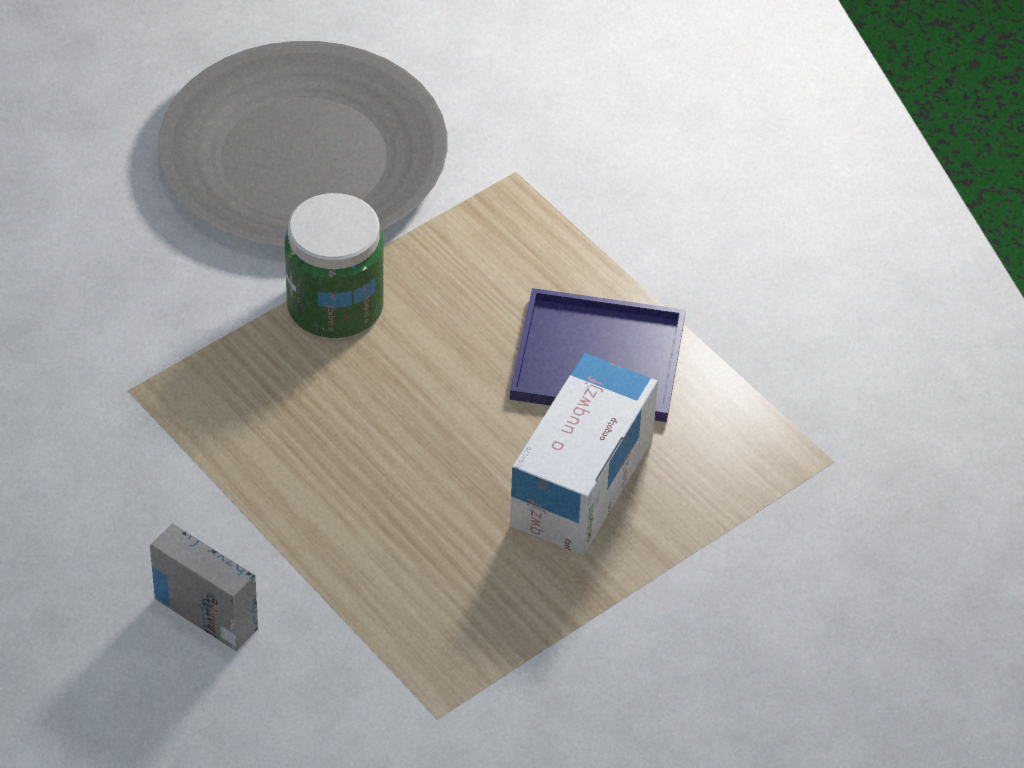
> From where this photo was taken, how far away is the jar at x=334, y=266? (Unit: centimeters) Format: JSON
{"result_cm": 265}
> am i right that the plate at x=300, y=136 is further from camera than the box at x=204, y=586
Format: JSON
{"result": true}
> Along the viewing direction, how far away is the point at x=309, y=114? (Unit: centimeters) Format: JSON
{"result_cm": 288}
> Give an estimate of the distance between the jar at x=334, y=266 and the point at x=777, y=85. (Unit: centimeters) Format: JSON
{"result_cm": 51}
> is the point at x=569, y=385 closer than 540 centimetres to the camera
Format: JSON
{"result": true}
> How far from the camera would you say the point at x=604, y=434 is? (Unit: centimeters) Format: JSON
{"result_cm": 256}
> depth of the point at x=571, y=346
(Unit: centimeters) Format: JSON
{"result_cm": 272}
